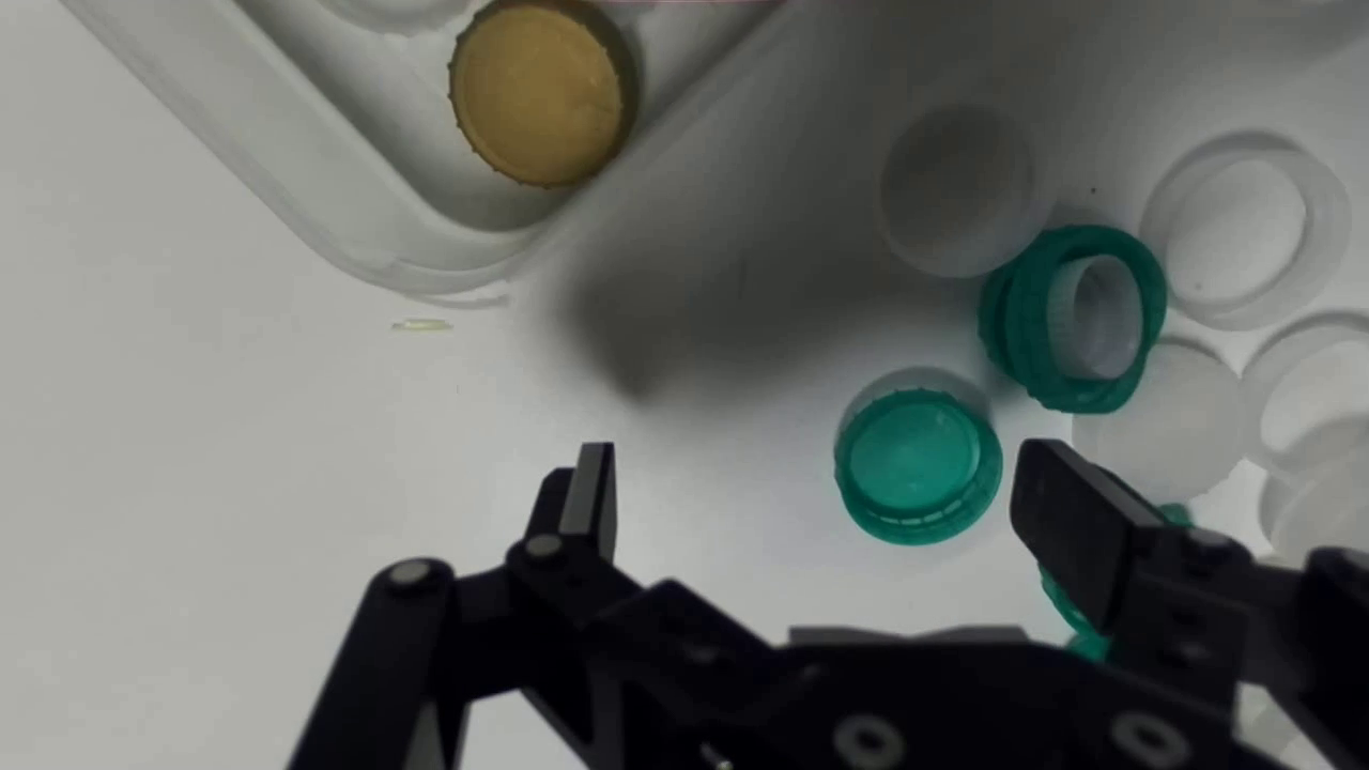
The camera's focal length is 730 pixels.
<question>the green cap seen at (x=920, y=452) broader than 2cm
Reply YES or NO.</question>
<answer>YES</answer>
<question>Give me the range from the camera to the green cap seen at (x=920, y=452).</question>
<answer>188mm</answer>
